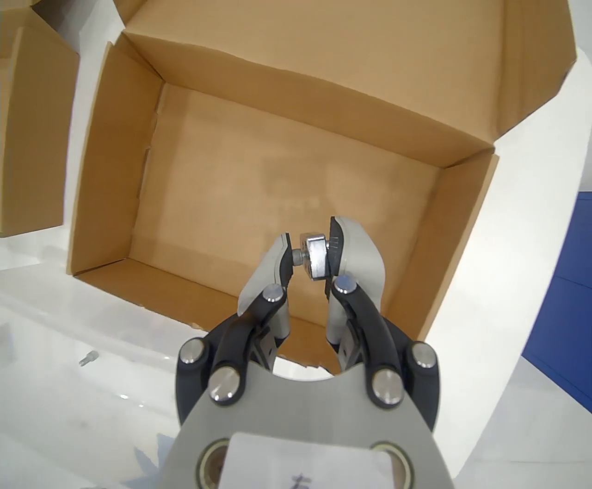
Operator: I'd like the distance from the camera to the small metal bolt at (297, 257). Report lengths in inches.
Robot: Approx. 4.9 inches.
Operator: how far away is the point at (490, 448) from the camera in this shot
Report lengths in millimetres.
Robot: Approx. 1052 millimetres.
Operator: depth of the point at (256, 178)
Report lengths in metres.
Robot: Approx. 0.227 metres.
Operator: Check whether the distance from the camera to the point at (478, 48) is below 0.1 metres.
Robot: Nope.
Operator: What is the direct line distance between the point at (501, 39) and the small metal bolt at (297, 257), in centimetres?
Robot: Approx. 23.7 centimetres.
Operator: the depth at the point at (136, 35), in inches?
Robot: Approx. 6.1 inches.
